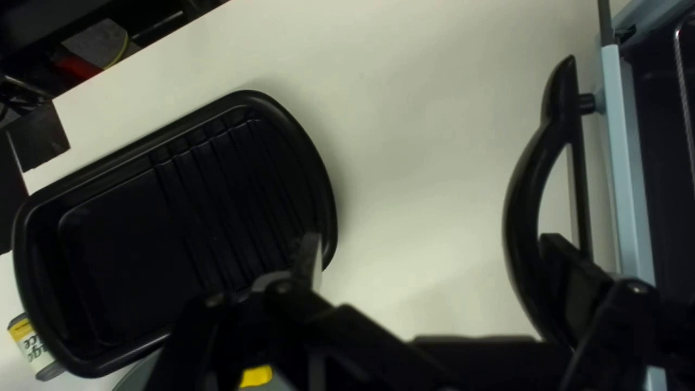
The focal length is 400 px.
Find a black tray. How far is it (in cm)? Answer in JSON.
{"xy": [179, 228], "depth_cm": 33.1}
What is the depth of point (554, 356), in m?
0.090
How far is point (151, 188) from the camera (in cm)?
33.6
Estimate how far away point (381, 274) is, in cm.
31.3
